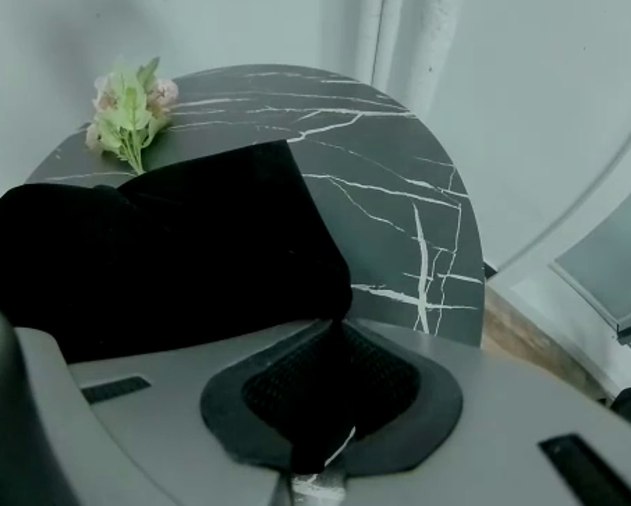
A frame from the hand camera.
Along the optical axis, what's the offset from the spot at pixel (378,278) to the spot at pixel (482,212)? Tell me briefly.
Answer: About 50.7 cm.
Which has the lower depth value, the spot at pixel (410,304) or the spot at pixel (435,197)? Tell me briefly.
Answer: The spot at pixel (410,304), by the look of it.
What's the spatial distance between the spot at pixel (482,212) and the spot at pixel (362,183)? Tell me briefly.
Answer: Just about 75.1 cm.
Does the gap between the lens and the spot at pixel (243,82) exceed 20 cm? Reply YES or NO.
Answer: YES.
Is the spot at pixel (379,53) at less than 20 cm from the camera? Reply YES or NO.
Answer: NO.
